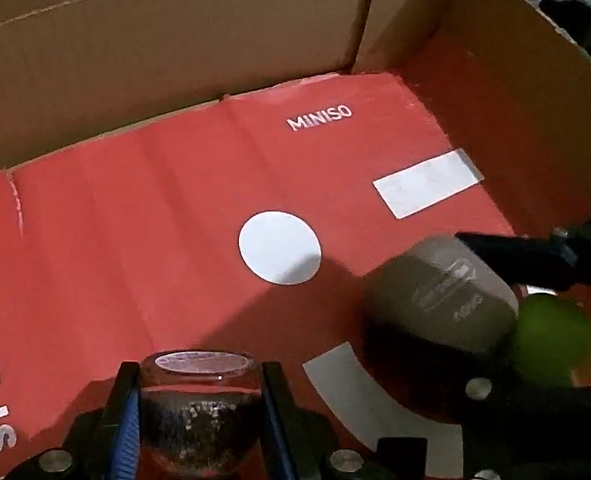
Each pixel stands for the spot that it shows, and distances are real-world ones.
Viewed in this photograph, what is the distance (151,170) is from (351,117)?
100 mm

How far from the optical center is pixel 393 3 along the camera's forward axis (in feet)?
0.630

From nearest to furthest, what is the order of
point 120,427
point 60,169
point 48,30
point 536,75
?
point 120,427 → point 48,30 → point 60,169 → point 536,75

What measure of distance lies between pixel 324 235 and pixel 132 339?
8.2 centimetres

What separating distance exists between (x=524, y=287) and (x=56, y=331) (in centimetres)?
18.8

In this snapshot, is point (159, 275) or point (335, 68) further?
point (335, 68)

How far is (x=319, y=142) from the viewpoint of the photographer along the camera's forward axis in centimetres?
19.9

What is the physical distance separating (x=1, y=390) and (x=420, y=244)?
0.154 m

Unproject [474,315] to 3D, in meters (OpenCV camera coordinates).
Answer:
(0.061, 0.024, 0.139)

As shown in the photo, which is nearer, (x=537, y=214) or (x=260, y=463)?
(x=260, y=463)

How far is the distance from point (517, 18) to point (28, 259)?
0.250m

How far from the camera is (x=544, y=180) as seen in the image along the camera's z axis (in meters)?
0.205

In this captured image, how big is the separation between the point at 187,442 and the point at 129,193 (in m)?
0.105

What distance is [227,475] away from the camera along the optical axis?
0.093 m

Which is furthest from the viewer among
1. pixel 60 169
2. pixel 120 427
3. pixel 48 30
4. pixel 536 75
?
pixel 536 75

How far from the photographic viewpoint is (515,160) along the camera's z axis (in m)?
0.213

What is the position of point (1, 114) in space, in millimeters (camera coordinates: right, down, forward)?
(-105, -49, 133)

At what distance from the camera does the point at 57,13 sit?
116mm

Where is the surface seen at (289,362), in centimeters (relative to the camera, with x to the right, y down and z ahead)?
(-0.1, 4.1, 14.5)

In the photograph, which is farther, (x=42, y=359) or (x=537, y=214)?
(x=537, y=214)

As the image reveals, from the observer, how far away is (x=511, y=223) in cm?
20.5

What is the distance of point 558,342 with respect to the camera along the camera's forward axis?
0.456ft

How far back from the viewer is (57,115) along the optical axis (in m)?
0.151
